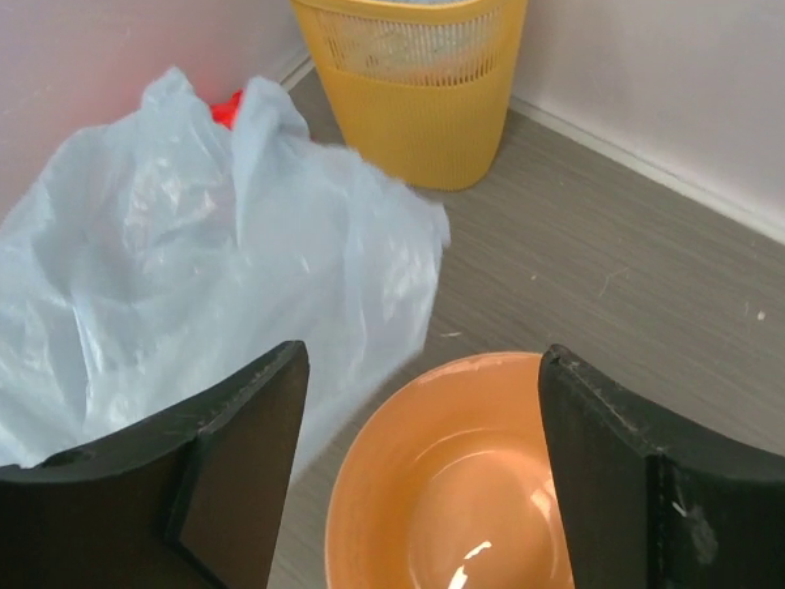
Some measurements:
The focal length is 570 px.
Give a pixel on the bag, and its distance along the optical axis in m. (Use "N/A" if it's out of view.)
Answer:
(170, 289), 0.204 m
